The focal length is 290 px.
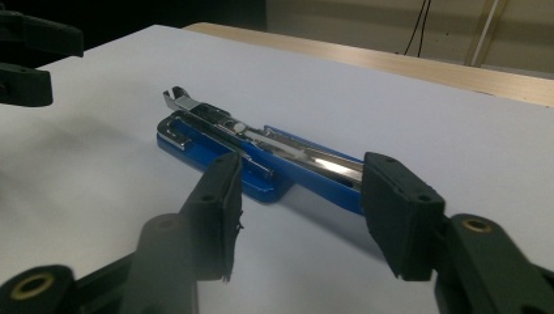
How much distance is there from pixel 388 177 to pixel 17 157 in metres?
0.321

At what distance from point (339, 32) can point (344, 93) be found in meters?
1.263

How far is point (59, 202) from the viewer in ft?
0.684

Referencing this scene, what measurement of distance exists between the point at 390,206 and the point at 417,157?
5.69 inches

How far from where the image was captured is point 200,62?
38.1cm

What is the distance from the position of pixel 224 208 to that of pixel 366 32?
4.756 ft

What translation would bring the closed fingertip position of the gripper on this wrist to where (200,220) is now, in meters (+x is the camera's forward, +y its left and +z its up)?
(-0.040, 0.028, -0.010)

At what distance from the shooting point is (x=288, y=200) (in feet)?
0.615

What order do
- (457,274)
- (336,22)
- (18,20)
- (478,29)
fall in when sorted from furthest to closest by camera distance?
(336,22) → (478,29) → (18,20) → (457,274)

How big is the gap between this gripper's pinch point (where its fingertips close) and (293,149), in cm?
6.4

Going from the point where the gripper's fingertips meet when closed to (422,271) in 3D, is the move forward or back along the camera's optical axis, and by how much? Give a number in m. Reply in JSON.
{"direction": "back", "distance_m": 0.039}

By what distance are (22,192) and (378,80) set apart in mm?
331

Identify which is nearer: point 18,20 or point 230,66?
point 18,20

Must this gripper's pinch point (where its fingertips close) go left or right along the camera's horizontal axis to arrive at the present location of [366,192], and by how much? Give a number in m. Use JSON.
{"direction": "right", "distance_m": 0.021}

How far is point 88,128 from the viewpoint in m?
0.282

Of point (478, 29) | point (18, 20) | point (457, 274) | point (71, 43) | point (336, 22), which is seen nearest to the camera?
point (457, 274)

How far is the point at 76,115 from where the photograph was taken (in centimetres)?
30.6

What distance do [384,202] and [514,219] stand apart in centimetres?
13.3

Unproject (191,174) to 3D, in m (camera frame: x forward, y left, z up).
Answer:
(0.216, 0.065, -0.014)

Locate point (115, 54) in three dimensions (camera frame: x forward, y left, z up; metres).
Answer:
(0.441, 0.252, 0.160)

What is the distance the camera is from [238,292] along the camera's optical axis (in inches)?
5.74

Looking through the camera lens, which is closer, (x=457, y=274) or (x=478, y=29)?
(x=457, y=274)

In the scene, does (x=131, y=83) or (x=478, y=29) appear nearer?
(x=131, y=83)

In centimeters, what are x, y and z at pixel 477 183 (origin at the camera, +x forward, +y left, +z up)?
(18.2, -13.0, -1.8)

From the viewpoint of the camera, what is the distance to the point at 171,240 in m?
0.064

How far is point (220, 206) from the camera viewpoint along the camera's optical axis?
0.071 metres

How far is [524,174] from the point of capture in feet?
0.601
